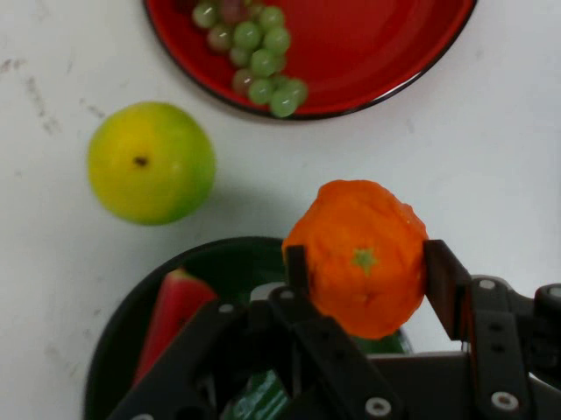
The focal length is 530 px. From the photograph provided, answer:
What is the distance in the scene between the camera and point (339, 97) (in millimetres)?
368

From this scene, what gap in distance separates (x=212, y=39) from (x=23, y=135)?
164 mm

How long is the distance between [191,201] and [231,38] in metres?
0.12

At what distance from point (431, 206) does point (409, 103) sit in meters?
0.07

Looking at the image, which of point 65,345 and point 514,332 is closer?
point 514,332

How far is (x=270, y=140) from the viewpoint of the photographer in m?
0.38

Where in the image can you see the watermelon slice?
(176,307)

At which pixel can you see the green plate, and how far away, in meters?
(228, 259), 0.356 meters

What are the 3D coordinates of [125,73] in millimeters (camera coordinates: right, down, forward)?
(-117, -103, 401)

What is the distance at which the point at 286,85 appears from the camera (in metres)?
0.35

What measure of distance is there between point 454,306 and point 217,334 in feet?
0.24

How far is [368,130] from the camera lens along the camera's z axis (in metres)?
0.38

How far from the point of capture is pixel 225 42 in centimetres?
36.5

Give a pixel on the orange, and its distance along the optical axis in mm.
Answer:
(360, 254), 185 mm

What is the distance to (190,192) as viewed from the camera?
1.106 ft

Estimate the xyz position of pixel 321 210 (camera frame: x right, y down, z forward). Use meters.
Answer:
(0.015, 0.000, 0.203)

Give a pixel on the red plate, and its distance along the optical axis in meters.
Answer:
(369, 52), 0.375 meters

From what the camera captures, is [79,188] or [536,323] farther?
[79,188]

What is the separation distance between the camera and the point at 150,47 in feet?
1.31

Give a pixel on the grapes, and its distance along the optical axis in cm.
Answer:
(256, 55), 34.9 cm

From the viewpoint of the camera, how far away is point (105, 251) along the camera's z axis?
38.8 cm

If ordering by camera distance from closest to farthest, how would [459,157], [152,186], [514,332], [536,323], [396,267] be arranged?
[514,332] < [536,323] < [396,267] < [152,186] < [459,157]
